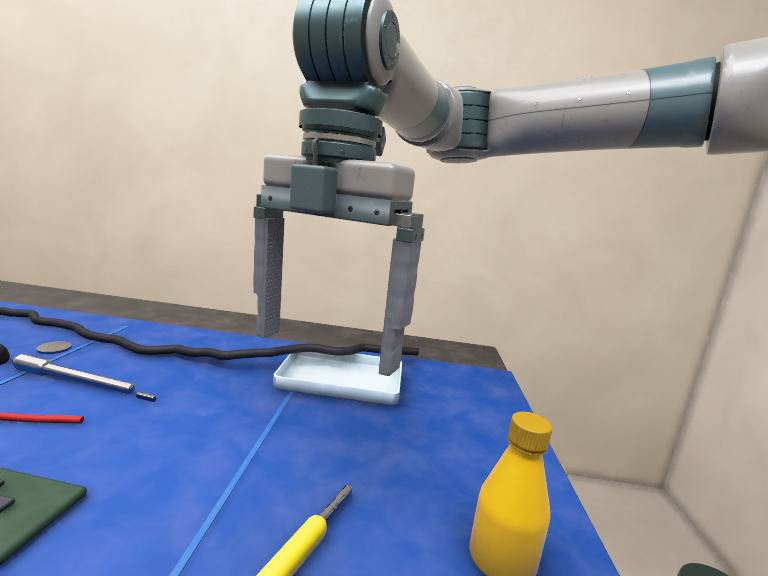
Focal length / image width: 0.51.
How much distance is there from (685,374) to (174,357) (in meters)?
1.73

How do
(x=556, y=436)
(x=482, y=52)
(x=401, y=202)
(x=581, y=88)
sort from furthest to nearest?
1. (x=556, y=436)
2. (x=482, y=52)
3. (x=581, y=88)
4. (x=401, y=202)

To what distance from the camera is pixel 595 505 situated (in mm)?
1496

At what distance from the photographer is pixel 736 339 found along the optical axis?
136.9 cm

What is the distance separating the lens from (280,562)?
0.30 meters

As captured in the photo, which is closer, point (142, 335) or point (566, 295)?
point (142, 335)

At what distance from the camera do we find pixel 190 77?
1.43 meters

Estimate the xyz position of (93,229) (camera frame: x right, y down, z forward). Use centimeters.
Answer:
(-113.8, -22.9, 158.6)

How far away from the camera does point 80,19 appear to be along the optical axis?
55.80 inches

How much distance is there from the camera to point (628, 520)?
1441 mm

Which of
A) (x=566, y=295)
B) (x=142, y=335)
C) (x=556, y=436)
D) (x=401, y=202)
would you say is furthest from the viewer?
(x=556, y=436)

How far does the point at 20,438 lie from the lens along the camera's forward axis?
0.42m

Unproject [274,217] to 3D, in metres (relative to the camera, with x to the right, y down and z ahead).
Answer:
(-0.106, -0.068, 0.391)

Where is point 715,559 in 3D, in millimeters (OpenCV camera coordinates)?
(1076, 881, 1314)

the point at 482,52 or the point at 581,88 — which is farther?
the point at 482,52

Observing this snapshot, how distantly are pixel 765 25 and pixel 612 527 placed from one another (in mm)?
1697

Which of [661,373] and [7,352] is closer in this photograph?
[7,352]

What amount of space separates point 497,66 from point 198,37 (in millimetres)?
1028

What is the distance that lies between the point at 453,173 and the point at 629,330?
0.88m

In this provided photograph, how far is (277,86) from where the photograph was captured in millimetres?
1414

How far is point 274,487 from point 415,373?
0.33 metres

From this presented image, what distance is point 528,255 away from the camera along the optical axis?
1473mm

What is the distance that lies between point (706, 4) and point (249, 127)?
152.9cm
